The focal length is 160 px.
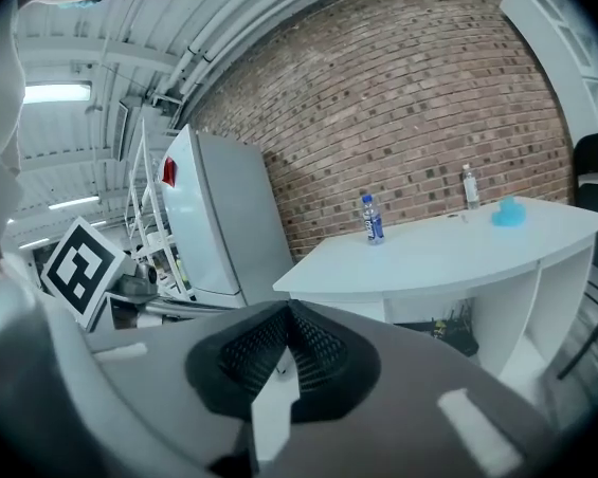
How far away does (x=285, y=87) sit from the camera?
84.8 centimetres

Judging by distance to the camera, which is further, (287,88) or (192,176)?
(287,88)

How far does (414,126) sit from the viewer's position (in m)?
0.64

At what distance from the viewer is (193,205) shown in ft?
2.18

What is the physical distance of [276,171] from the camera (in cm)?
109.3

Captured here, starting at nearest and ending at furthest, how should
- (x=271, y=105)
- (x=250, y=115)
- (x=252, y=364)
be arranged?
(x=252, y=364) → (x=271, y=105) → (x=250, y=115)

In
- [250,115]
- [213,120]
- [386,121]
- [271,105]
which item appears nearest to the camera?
[386,121]

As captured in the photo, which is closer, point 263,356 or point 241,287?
point 263,356

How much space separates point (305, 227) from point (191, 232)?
2.345 feet

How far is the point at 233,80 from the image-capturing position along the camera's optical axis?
99.9 centimetres

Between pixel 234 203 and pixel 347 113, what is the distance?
2.704ft

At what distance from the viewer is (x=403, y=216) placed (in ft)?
2.63

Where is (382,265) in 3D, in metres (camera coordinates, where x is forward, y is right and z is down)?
(0.477, 0.261, 0.087)

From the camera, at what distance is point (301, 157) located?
3.207ft

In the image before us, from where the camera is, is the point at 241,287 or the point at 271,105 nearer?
the point at 241,287

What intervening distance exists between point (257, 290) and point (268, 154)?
931mm

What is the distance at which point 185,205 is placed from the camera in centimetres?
69.8

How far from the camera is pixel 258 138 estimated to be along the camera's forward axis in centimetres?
107.3

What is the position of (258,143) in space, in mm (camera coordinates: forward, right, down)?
(1089, -304, -733)

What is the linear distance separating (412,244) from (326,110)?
0.88m

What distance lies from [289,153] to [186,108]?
170.3 centimetres

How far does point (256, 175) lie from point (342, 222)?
2.043ft

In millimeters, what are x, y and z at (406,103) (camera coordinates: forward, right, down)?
(605, 595, -711)
